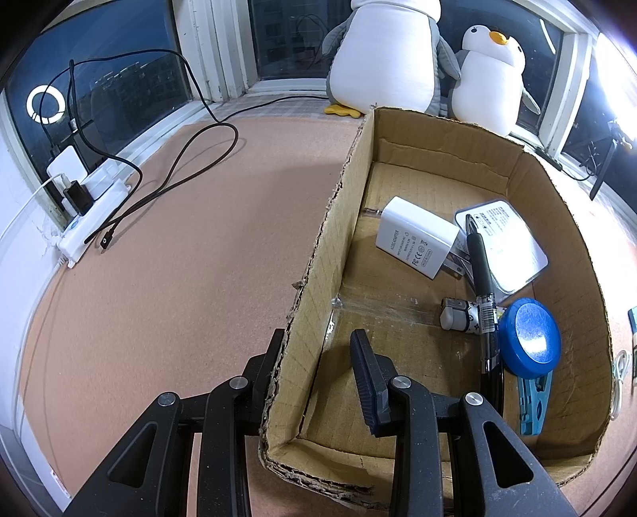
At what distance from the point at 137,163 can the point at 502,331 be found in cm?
47.2

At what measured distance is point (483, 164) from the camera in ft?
0.616

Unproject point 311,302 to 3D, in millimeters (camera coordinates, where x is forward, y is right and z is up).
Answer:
(93, -3, -12)

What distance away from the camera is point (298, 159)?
0.786 feet

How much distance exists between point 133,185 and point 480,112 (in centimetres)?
51.9

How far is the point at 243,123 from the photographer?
31.5 centimetres

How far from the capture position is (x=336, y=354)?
4.98 inches

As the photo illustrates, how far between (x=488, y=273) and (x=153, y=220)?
0.930ft

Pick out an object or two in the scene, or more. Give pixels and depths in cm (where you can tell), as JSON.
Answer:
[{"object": "black pen", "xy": [484, 286], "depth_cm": 11.3}, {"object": "white tin", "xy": [514, 243], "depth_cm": 13.1}, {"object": "white power adapter", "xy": [414, 243], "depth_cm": 13.8}, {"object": "blue round lid", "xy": [532, 336]}, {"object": "desk", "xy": [179, 259], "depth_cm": 17.3}]

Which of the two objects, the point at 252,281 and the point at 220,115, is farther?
the point at 220,115

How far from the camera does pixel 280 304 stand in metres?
0.150

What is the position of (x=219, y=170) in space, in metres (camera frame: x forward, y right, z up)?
(0.241, -0.112, 0.113)

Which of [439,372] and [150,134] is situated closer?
[439,372]

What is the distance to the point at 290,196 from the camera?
20.6 cm

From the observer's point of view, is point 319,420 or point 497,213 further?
point 497,213

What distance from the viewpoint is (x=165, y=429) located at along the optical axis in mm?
51

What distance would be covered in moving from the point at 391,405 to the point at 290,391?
35mm

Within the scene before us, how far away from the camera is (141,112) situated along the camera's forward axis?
0.937 feet
